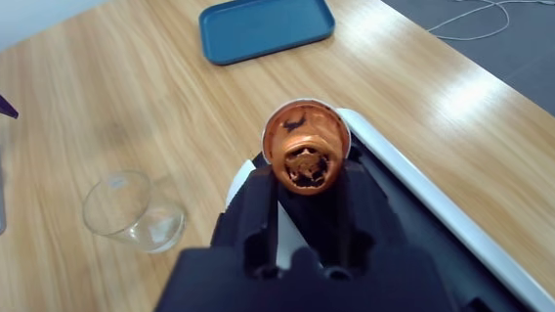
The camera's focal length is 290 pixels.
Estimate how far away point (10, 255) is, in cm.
37.3
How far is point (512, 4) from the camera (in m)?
1.686
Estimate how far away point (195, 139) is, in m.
0.439
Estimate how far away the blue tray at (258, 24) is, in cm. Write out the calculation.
Real size ≈ 24.6 cm
Opposite edges: (202, 39), (327, 7)
Size in pixels = √((327 - 202)² + (39 - 7)²) = 129 px
Depth = focal length × real size / size in pixels = 290 × 24.6 / 129 = 55.3 cm
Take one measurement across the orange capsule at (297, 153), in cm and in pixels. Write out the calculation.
Real size ≈ 3.4 cm
Opposite edges: (275, 176), (337, 113)
Size in pixels = √((337 - 275)² + (176 - 113)²) = 88 px
